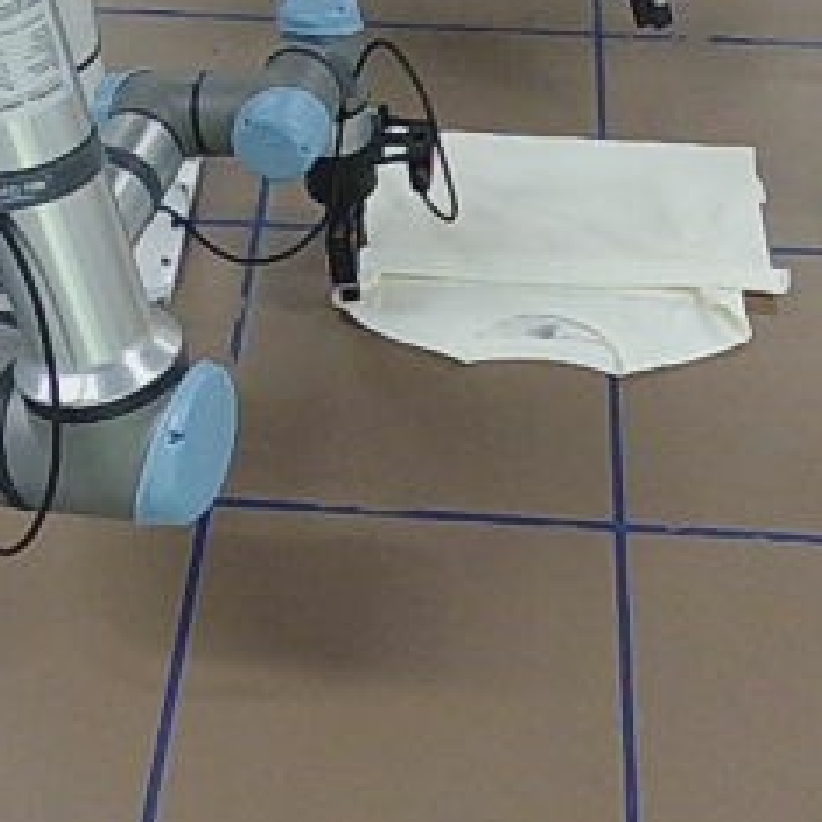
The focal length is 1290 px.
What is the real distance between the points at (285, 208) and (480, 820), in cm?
78.3
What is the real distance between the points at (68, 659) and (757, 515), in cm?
66.2
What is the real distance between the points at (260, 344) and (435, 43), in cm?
57.9
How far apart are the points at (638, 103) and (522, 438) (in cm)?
58.4
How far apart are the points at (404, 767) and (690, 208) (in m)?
0.790
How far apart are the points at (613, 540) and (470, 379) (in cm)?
24.2
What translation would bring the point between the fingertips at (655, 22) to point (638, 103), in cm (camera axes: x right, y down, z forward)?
1.5, 3.1, 17.4
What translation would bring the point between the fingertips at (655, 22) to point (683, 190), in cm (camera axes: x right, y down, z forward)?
4.6, 17.1, 6.3
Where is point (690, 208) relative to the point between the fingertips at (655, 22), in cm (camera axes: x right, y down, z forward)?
5.2, 19.5, 5.2
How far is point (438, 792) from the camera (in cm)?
108.0
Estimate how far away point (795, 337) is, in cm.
138.8
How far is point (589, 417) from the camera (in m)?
1.319
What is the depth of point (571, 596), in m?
1.192
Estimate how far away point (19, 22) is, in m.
0.692
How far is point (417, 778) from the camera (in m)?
1.089
